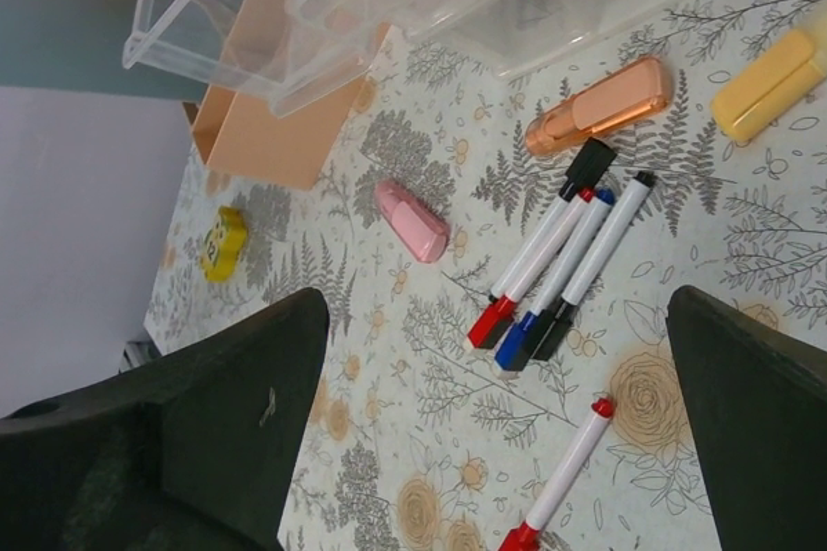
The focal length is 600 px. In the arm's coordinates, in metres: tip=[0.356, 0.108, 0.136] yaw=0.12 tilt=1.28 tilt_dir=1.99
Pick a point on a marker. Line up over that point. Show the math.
Marker: at (552, 323)
Where the gripper would land: (731, 336)
Gap right in the picture ≈ -0.082 m
Gap up in the picture ≈ 0.011 m
Picture right, in the arm's axes = (cos(yaw), sin(yaw)) = (cos(0.12), sin(0.12)) = (0.993, 0.120)
Picture up, in the arm's axes = (-sin(yaw), cos(yaw)) = (-0.120, 0.993)
Move = gap right × picture right + gap up × picture up = -0.082 × (0.993, 0.120) + 0.011 × (-0.120, 0.993) = (-0.083, 0.001) m
New position = tip + move = (0.356, 0.108) + (-0.083, 0.001) = (0.273, 0.109) m
Length of the move = √((-0.083)² + 0.001²) = 0.083 m
Lined up before moving (within 0.02 m)? 0.083 ≥ 0.02, so no
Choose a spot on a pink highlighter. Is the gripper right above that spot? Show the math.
Pink highlighter: at (423, 232)
Where the gripper would land: (731, 336)
Gap right in the picture ≈ -0.181 m
Gap up in the picture ≈ 0.075 m
Picture right, in the arm's axes = (cos(yaw), sin(yaw)) = (cos(0.12), sin(0.12)) = (0.993, 0.120)
Picture up, in the arm's axes = (-sin(yaw), cos(yaw)) = (-0.120, 0.993)
Move = gap right × picture right + gap up × picture up = -0.181 × (0.993, 0.120) + 0.075 × (-0.120, 0.993) = (-0.189, 0.053) m
New position = tip + move = (0.356, 0.108) + (-0.189, 0.053) = (0.167, 0.161) m
Length of the move = √((-0.189)² + 0.053²) = 0.196 m
Lined up (within 0.02 m)? 0.196 ≥ 0.02, so no
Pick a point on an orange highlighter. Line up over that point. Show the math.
Orange highlighter: at (630, 95)
Where the gripper would land: (731, 336)
Gap right in the picture ≈ -0.029 m
Gap up in the picture ≈ 0.112 m
Picture right, in the arm's axes = (cos(yaw), sin(yaw)) = (cos(0.12), sin(0.12)) = (0.993, 0.120)
Picture up, in the arm's axes = (-sin(yaw), cos(yaw)) = (-0.120, 0.993)
Move = gap right × picture right + gap up × picture up = -0.029 × (0.993, 0.120) + 0.112 × (-0.120, 0.993) = (-0.042, 0.108) m
New position = tip + move = (0.356, 0.108) + (-0.042, 0.108) = (0.314, 0.216) m
Length of the move = √((-0.042)² + 0.108²) = 0.116 m
Lined up before moving (within 0.02 m)? 0.116 ≥ 0.02, so no
